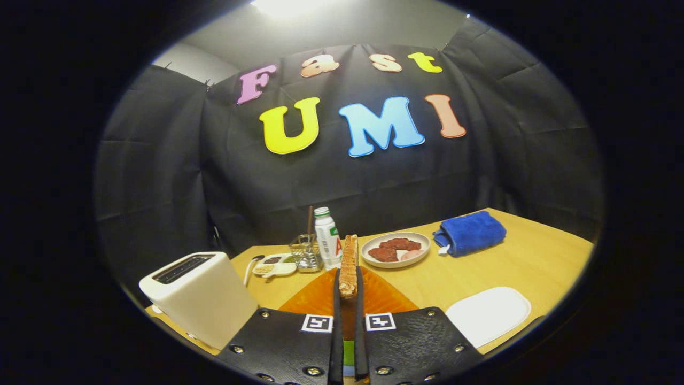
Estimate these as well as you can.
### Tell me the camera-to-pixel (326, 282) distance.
The distance from the camera to pixel (326, 282) is 4.4 inches.

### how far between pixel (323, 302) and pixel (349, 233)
Between pixel (323, 302) and pixel (349, 233), the distance is 26.1 inches.

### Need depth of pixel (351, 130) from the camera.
Pixel (351, 130) appears at a camera distance of 28.3 inches.

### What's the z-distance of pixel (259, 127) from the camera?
The estimated depth of pixel (259, 127) from the camera is 28.8 inches.

